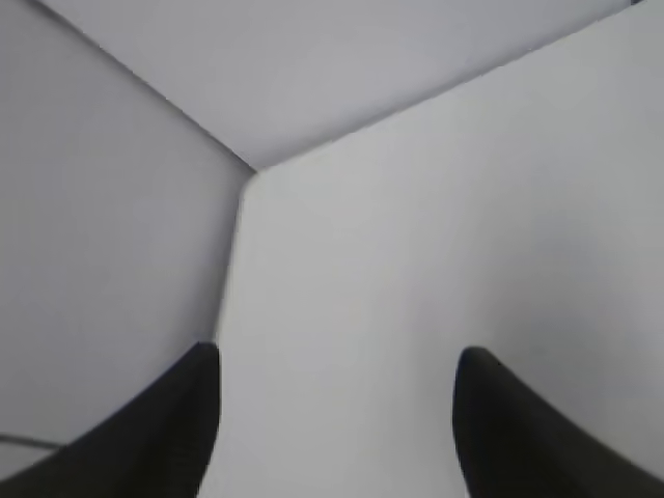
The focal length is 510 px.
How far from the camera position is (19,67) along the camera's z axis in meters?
0.455

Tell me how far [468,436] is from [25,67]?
1.651 ft

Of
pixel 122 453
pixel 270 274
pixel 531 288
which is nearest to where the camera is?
pixel 122 453

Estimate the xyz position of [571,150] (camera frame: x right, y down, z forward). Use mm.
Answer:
(176, -60, 379)

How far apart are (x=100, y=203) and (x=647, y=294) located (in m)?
0.459

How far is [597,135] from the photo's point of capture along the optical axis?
1.221 feet

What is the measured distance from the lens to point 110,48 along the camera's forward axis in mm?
500

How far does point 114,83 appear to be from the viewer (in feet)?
1.745

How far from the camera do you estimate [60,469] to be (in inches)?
2.67

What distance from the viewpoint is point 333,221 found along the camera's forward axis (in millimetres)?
502

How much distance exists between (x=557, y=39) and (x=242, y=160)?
0.391 metres

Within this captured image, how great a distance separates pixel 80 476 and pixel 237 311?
465 mm

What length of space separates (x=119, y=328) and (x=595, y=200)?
42.8cm

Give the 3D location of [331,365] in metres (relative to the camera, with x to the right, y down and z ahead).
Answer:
(0.000, 0.109, 0.415)

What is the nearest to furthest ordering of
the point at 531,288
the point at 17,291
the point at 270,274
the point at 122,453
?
the point at 122,453
the point at 531,288
the point at 17,291
the point at 270,274

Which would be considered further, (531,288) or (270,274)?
(270,274)

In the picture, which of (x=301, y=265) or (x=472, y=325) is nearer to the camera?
(x=472, y=325)

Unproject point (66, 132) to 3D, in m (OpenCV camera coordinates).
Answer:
(-0.248, -0.094, 0.482)

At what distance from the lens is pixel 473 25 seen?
417 mm

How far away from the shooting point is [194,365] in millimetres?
100

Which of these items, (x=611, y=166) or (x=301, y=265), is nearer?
(x=611, y=166)

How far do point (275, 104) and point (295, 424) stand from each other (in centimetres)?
32.1

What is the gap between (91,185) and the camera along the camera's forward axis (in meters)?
0.494
